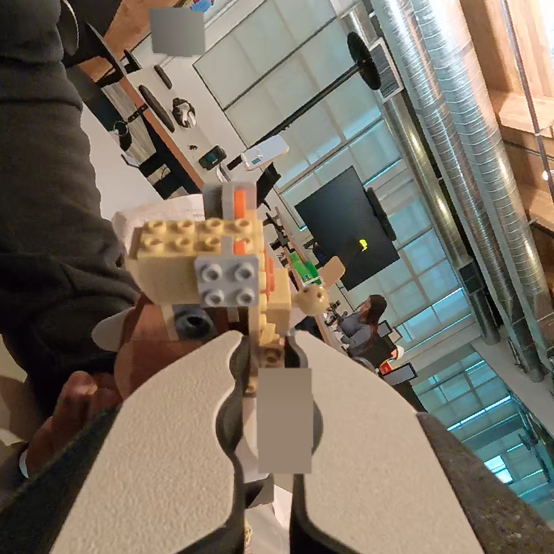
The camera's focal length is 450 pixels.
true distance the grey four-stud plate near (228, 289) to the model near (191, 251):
1.4 centimetres
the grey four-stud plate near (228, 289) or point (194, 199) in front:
the grey four-stud plate near (228, 289)
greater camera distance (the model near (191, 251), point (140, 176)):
point (140, 176)
